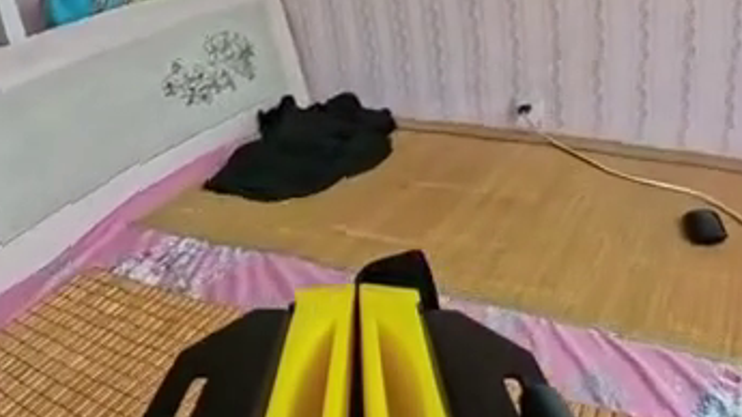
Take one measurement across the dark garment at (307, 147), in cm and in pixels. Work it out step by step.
Real span ≈ 45.1 cm
Edges: (233, 151), (390, 144)
Span in the image = √((390 − 233)² + (151 − 144)²) = 157 px
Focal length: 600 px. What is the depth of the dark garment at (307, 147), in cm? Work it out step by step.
Distance = focal length × real span ÷ span in the image = 600 × 45.1 ÷ 157 = 172.4 cm
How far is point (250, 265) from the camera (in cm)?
128.3
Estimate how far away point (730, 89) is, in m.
1.420
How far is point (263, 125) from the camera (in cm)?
184.8
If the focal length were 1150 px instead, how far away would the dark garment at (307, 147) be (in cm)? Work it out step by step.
Distance = focal length × real span ÷ span in the image = 1150 × 45.1 ÷ 157 = 330.4 cm
